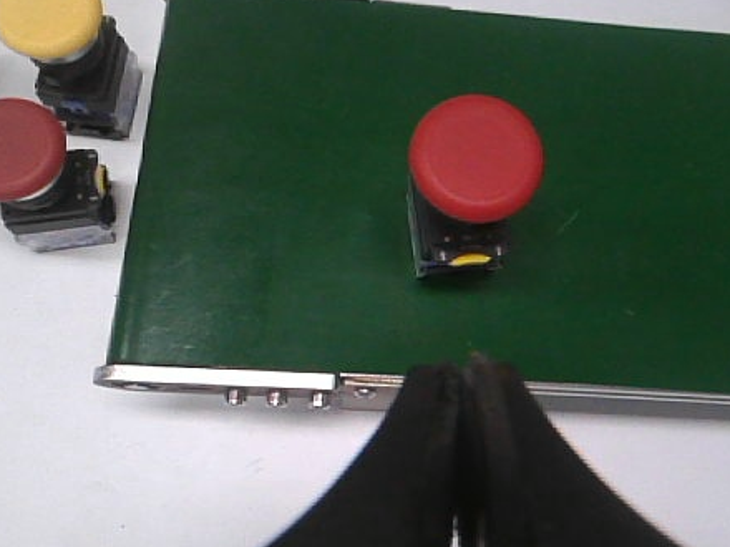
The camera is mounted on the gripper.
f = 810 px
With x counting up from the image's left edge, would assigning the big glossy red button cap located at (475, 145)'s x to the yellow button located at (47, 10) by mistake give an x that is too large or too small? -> too large
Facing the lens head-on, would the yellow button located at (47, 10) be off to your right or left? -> right
